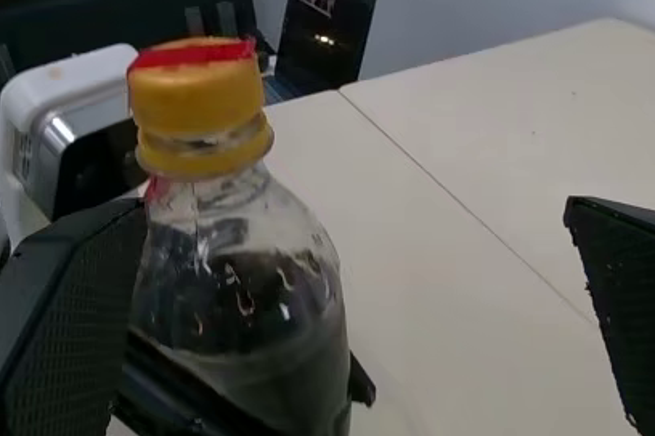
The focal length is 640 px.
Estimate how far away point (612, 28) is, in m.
0.814
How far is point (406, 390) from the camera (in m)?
0.355
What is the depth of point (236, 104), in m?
0.130
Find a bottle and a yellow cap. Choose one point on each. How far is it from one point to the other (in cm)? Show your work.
Bottle: at (240, 302), depth ≈ 14.3 cm
Yellow cap: at (196, 88), depth ≈ 12.4 cm
Offset across the image ≈ 4.7 cm
Depth offset = 14.3 - 12.4 = 1.9 cm
Distance = sqrt(offset across the image^2 + depth offset^2) = sqrt(4.7^2 + 1.9^2) = 5.1 cm
